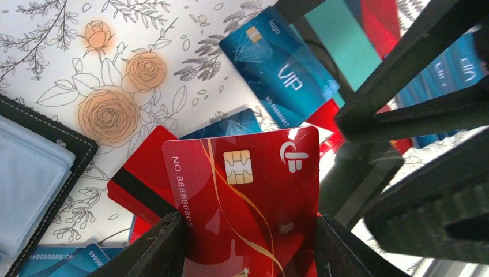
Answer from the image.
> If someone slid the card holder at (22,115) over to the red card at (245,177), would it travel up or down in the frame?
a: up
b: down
b
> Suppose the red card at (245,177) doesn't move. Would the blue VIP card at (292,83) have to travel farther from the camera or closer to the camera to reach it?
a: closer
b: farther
a
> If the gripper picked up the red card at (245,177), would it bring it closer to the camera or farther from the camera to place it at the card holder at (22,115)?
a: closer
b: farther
b
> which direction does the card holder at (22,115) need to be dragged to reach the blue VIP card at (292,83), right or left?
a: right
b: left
a
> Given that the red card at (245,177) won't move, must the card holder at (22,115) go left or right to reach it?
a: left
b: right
b
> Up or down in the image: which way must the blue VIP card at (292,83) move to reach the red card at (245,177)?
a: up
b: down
b
